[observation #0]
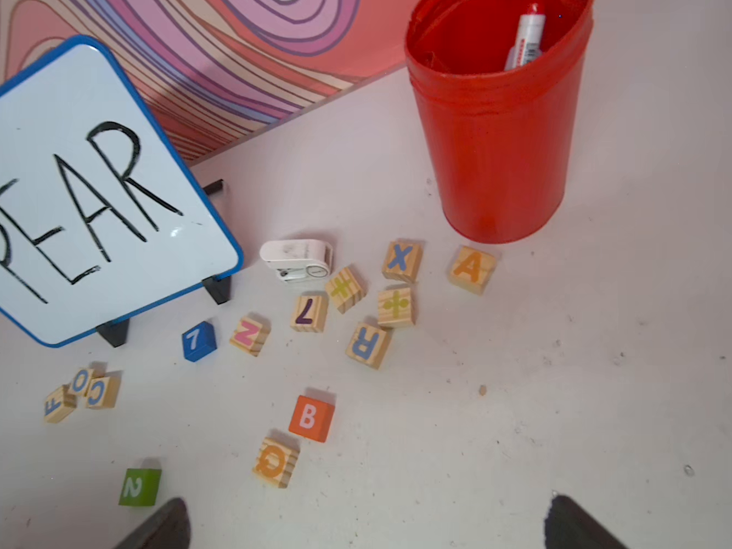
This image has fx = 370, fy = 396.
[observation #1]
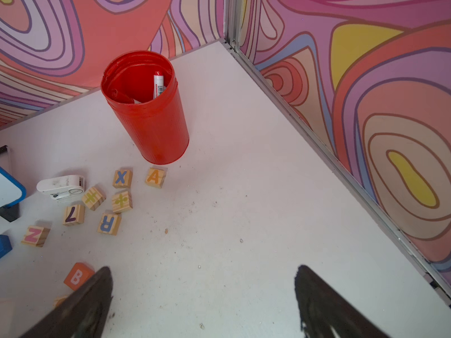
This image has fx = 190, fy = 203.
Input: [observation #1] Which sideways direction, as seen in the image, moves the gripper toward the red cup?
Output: Left
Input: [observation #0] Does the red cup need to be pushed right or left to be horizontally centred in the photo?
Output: Left
